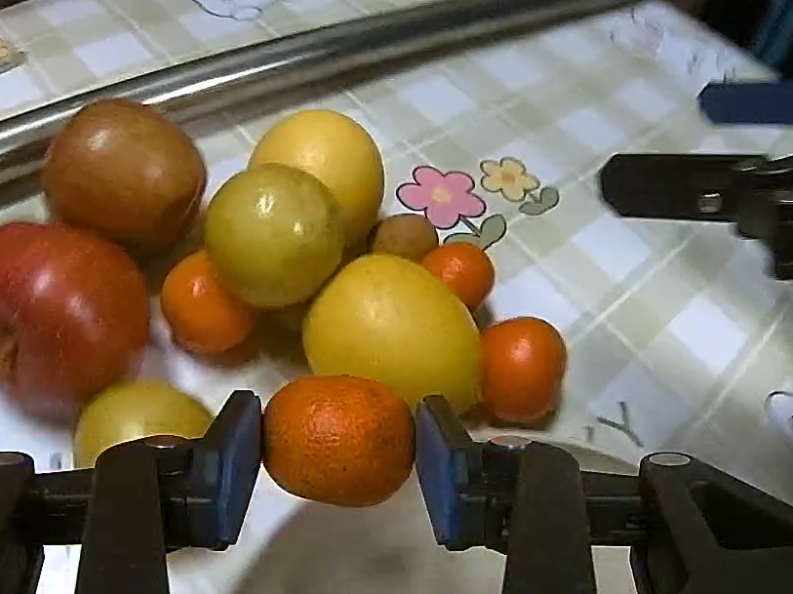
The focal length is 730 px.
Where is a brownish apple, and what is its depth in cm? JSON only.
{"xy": [124, 174], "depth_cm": 24.6}
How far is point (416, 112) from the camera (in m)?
0.379
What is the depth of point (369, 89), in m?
0.386
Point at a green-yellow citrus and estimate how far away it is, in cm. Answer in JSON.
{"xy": [275, 235], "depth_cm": 22.6}
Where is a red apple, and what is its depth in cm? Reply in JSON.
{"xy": [56, 315], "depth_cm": 20.5}
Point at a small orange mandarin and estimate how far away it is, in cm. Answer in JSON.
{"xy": [338, 440], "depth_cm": 14.3}
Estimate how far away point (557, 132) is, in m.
0.385
